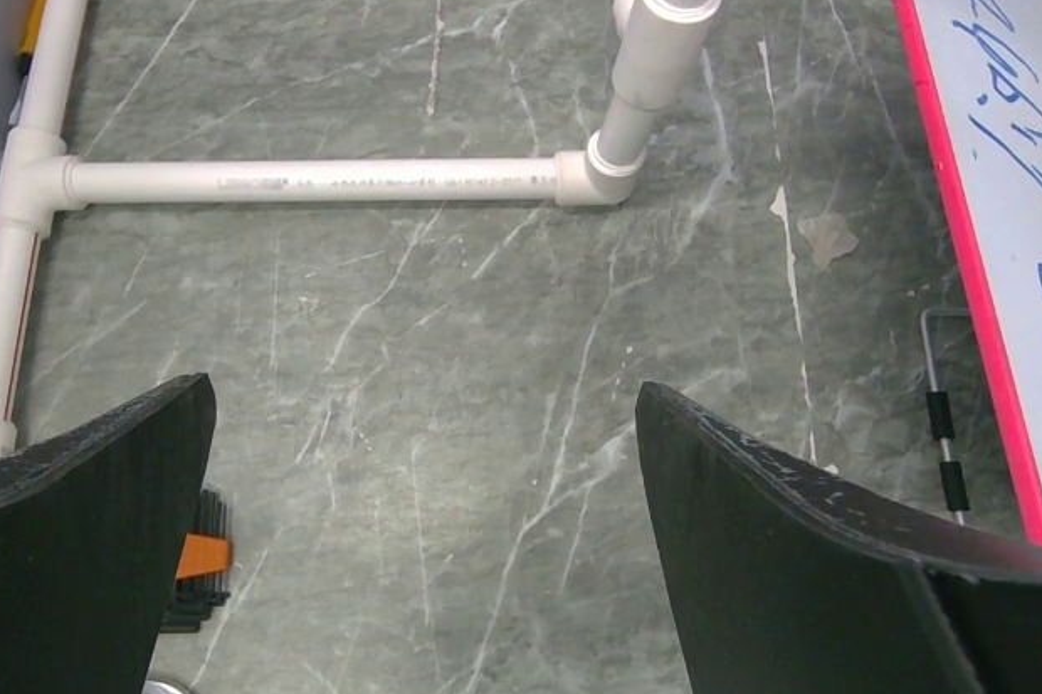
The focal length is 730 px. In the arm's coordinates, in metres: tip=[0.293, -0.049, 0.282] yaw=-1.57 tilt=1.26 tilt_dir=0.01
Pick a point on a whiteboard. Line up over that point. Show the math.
Whiteboard: at (1041, 115)
Spot straight below the gripper: (448, 516)
Gap right in the image ~ 0.275 m
Gap up in the image ~ 0.169 m
Image right, in the arm's axes = (cos(yaw), sin(yaw)) = (cos(-1.57), sin(-1.57)) = (0.001, -1.000)
Image up, in the arm's axes = (-sin(yaw), cos(yaw)) = (1.000, 0.001)
Move = gap right * image right + gap up * image up = 0.275 * (0.001, -1.000) + 0.169 * (1.000, 0.001) = (0.169, -0.275) m
Target = tip + move = (0.293, -0.049) + (0.169, -0.275) = (0.462, -0.324) m
Distance to move = sqrt(0.169**2 + (-0.275)**2) = 0.323 m
Lined up before moving (within 0.02 m)? 0.323 >= 0.02, so no
